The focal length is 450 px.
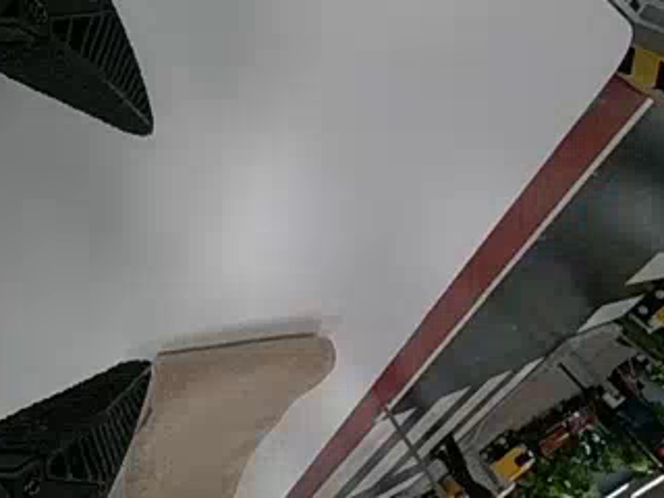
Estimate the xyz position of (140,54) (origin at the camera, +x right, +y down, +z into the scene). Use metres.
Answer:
(-0.088, -0.089, 0.203)

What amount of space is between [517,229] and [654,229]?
8.627 feet

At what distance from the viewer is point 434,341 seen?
3.240 m

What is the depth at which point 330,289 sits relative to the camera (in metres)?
0.429

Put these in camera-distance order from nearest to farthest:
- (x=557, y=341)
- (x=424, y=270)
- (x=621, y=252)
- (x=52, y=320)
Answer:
(x=52, y=320) < (x=424, y=270) < (x=621, y=252) < (x=557, y=341)

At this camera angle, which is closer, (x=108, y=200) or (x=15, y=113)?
(x=15, y=113)

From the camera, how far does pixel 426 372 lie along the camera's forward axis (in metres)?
3.624

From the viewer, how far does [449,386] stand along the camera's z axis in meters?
4.244

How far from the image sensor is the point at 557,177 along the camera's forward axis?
8.113 feet

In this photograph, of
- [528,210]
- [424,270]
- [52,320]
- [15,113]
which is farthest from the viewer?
[528,210]

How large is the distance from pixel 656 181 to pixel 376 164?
393.1cm

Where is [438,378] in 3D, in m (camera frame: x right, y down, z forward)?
(0.924, 1.122, 3.886)

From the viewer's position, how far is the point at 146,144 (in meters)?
0.234

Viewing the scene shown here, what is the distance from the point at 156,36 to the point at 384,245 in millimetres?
276

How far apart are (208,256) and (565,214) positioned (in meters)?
3.051

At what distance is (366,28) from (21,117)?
7.12 inches

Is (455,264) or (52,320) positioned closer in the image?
(52,320)

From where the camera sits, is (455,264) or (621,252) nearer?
(455,264)

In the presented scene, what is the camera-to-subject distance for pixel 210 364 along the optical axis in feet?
1.298

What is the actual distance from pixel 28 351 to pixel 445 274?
0.421 metres

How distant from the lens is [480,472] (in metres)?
7.118

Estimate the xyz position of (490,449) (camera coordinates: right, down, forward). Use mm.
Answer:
(2816, 3557, 7946)

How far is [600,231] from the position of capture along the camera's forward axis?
3494 millimetres
